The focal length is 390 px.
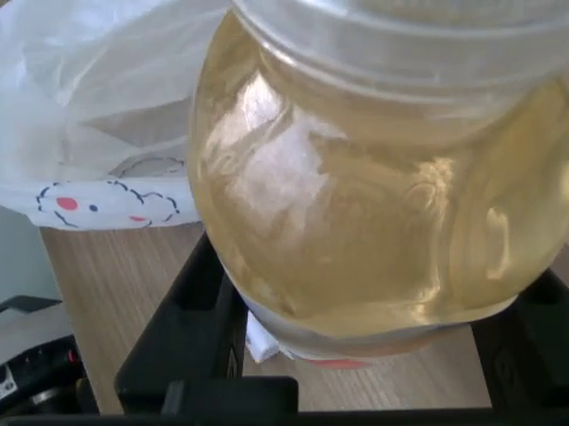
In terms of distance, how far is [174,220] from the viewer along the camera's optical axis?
33.7cm

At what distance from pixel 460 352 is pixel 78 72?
0.41 m

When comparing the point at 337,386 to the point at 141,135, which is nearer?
the point at 337,386

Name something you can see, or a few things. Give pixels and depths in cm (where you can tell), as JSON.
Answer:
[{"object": "bag", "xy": [62, 113], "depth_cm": 35.6}, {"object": "bottle", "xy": [388, 188]}]

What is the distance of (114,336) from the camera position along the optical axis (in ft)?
1.06

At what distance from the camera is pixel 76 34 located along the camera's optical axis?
30.2 centimetres

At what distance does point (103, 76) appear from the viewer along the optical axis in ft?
1.16

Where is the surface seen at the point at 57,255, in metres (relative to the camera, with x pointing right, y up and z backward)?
(-0.194, -0.036, -0.349)

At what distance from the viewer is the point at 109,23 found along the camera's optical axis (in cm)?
29.8

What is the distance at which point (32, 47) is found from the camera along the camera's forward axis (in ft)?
0.97

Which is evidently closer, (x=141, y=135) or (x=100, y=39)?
(x=100, y=39)

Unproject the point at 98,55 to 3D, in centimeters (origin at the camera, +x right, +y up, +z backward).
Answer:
(-15.0, 12.9, -32.6)

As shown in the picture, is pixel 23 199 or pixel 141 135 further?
pixel 141 135

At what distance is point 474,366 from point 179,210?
29.2cm

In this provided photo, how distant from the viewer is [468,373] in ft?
1.09

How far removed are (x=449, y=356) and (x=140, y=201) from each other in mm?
296

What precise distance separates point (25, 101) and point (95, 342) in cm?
20.0

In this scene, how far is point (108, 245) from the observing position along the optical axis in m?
0.36
